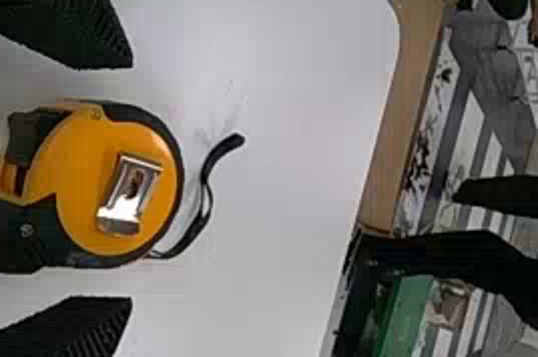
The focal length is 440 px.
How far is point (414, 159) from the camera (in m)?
2.58
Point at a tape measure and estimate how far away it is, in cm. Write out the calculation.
Pixel: (77, 209)
Opposite edges: (82, 268), (127, 106)
Span in pixels = √((127 - 82)² + (268 - 106)²) = 168 px
Actual span ≈ 7.1 cm
Distance = focal length × actual span / span in pixels = 440 × 7.1 / 168 = 18.6 cm
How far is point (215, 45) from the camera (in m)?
0.26
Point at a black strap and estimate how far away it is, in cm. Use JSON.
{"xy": [231, 143], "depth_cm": 27.0}
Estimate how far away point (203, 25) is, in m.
0.25
